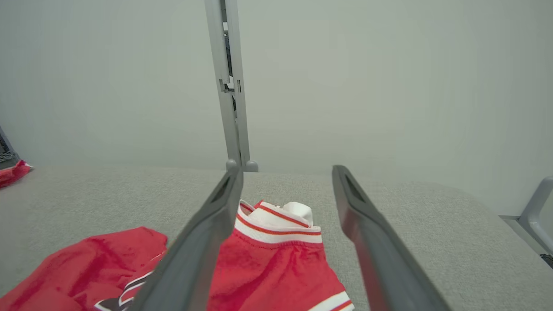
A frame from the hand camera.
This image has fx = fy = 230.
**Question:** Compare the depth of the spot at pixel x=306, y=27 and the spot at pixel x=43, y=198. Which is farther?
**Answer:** spot at pixel x=306, y=27

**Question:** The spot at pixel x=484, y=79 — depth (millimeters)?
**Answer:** 551

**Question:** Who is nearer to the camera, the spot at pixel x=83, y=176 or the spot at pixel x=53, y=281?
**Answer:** spot at pixel x=53, y=281

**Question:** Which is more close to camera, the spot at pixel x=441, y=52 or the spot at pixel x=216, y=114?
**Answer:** spot at pixel x=441, y=52

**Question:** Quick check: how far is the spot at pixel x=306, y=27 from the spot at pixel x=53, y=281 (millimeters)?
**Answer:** 639

